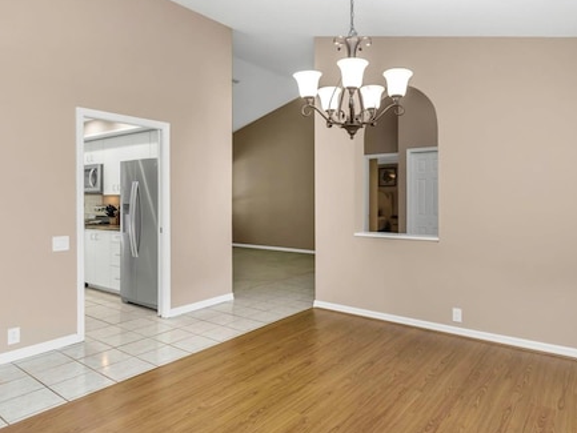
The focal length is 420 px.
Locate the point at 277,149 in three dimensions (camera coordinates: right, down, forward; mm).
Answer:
(-238, -1733, 10810)

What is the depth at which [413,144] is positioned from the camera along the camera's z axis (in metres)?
6.91

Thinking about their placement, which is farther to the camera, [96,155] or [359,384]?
[96,155]

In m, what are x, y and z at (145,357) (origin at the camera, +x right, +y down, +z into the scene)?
(-1.19, 1.20, 3.75)

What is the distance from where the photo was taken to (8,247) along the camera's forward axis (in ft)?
11.9

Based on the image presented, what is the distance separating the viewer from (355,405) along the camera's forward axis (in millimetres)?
2850

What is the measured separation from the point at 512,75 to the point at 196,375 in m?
3.81

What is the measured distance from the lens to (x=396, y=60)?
439 centimetres

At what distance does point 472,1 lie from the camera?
3.20 m

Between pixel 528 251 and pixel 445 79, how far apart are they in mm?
1871

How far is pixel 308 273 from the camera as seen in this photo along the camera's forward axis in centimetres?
754

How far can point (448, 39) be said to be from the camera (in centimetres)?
405

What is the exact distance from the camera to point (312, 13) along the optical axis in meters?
4.19

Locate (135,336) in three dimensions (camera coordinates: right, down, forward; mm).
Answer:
(-1464, 1157, 4284)

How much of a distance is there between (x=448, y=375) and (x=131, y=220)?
12.7ft

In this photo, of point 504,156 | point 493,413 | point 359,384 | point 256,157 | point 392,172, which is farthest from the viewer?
point 256,157

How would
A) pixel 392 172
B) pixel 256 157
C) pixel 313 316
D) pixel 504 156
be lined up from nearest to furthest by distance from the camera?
pixel 504 156 → pixel 313 316 → pixel 392 172 → pixel 256 157

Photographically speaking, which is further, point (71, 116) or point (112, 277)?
point (112, 277)

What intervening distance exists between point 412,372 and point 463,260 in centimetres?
131

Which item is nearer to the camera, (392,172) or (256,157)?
(392,172)

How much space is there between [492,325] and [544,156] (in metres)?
1.67

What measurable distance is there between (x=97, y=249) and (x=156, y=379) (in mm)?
3231

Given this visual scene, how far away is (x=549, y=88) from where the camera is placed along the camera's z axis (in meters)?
3.51
